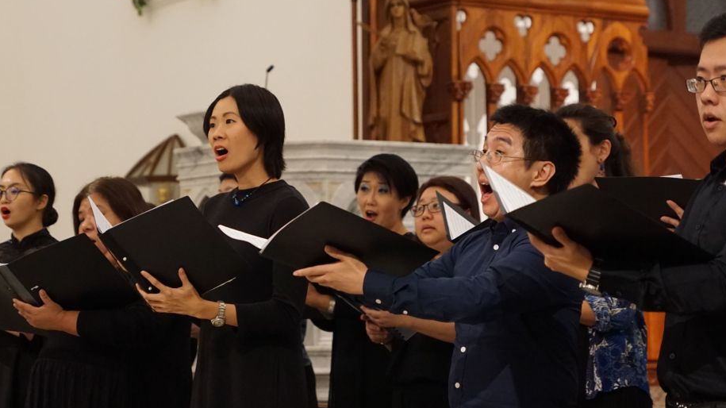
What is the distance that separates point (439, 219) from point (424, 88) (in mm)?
4003

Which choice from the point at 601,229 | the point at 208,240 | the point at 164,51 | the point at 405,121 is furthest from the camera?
the point at 164,51

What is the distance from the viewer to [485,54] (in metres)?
8.25

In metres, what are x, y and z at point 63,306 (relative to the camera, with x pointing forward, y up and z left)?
(3.81, -0.30, 0.88)

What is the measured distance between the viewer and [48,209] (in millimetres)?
4613

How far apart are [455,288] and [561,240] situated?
32 cm

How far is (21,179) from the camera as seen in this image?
4504 mm

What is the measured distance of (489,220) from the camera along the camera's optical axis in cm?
311

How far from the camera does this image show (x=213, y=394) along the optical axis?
3.36 meters

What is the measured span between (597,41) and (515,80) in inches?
23.3

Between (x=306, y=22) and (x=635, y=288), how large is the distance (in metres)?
7.04

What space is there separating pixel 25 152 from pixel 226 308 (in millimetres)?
8936

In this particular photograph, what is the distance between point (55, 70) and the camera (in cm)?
1161

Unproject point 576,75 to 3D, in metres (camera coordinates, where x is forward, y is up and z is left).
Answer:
(8.48, 0.83, -1.38)

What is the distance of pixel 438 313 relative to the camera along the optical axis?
279 centimetres

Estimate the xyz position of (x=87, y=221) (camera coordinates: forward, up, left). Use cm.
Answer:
(428, -6, 91)

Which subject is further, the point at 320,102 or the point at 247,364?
the point at 320,102

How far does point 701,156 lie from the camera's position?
9.77 m

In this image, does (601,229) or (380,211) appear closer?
(601,229)

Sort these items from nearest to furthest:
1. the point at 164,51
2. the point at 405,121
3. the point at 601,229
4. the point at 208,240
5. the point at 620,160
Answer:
the point at 601,229
the point at 208,240
the point at 620,160
the point at 405,121
the point at 164,51

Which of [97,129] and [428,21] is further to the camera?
[97,129]

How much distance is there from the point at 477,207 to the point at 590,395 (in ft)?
3.63

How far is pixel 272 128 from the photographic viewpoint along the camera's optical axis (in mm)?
3543
